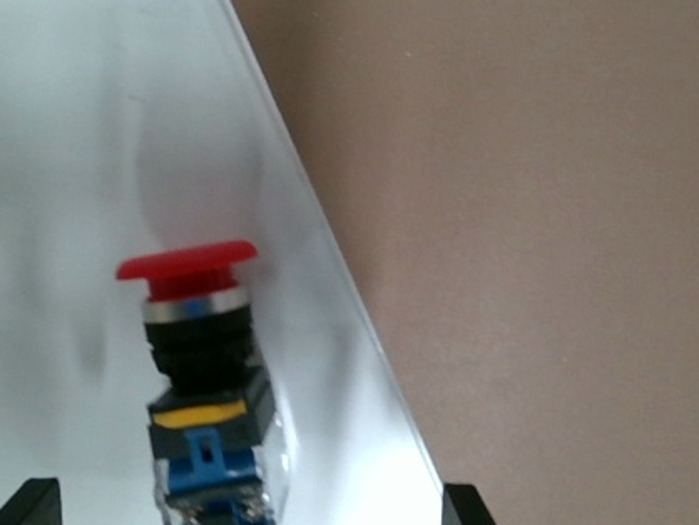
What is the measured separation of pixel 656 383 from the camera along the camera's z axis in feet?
1.121

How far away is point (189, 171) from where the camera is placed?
0.632 ft

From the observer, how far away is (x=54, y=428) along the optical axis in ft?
0.656

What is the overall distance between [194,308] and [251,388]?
2.7 centimetres

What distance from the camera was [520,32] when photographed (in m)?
0.332

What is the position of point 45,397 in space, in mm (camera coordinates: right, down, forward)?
(-97, 43, 199)

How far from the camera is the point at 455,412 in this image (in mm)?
344

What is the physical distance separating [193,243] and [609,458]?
259mm

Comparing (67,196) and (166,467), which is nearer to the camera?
(166,467)

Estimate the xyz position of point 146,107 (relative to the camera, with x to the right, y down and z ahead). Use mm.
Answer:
(-61, -47, 191)

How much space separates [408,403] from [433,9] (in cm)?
20.4

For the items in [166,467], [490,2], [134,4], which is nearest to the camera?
[166,467]

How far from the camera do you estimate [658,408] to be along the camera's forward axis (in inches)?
13.49

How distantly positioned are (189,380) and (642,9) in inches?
11.51

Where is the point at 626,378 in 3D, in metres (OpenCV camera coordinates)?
(0.141, 0.060, 0.342)

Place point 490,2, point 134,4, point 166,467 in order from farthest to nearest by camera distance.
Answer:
1. point 490,2
2. point 134,4
3. point 166,467

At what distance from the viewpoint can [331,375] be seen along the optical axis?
19.6 cm

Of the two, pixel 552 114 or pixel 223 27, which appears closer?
pixel 223 27

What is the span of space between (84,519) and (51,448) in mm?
25

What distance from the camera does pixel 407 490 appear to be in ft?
0.646

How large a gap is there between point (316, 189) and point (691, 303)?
0.651ft

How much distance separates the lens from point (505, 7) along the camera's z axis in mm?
331

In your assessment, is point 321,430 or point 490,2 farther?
point 490,2
